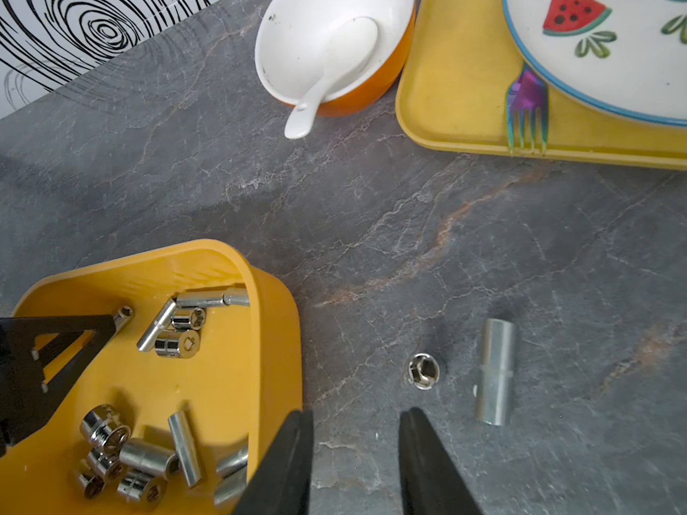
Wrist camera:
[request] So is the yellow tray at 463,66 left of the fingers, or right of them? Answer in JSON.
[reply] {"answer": "right"}
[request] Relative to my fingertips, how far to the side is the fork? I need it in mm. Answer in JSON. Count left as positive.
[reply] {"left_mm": -107}
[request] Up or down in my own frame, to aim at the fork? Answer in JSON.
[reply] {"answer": "up"}
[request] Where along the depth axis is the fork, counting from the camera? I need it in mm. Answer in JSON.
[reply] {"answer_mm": 218}
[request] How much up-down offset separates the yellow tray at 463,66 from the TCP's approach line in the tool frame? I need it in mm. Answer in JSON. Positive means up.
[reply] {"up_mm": 73}
